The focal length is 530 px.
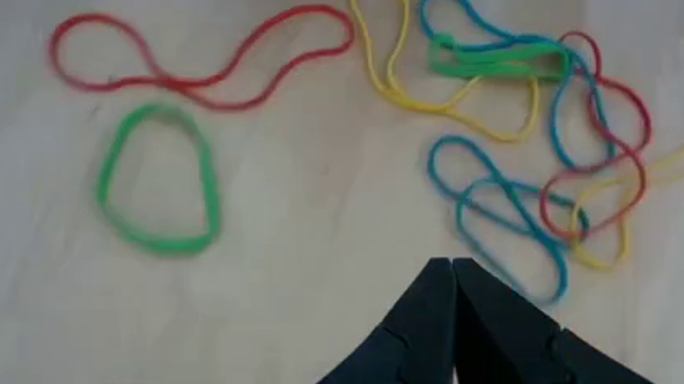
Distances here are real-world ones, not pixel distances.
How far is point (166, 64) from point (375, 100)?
96 mm

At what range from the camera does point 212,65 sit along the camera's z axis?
0.248m

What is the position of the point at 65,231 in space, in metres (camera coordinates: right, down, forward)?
(-0.107, 0.016, 0.214)

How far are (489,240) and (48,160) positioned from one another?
18.8 centimetres

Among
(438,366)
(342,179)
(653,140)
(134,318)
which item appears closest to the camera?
(438,366)

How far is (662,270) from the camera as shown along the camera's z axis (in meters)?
0.233

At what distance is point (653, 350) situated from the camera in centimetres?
21.9

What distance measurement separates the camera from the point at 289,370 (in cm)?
20.3

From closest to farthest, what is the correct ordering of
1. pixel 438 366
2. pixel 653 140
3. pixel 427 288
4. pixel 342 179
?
pixel 438 366, pixel 427 288, pixel 342 179, pixel 653 140

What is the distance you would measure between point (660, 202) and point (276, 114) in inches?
7.48

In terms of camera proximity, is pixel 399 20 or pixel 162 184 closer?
pixel 162 184

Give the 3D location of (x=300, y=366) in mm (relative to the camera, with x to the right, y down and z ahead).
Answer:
(-15, 67, 204)

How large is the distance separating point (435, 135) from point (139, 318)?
14.7 cm

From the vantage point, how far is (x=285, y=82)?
0.816 ft

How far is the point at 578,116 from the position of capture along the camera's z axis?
0.848ft

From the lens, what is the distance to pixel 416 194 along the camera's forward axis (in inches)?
9.23

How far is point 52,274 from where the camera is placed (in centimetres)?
20.8

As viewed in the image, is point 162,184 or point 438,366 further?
point 162,184

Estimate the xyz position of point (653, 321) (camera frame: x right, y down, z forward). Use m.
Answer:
(0.140, 0.058, 0.224)

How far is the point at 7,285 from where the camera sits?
8.07 inches

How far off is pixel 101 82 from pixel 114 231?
0.070 metres

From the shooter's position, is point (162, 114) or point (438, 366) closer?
point (438, 366)

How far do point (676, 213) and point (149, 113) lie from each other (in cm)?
25.2
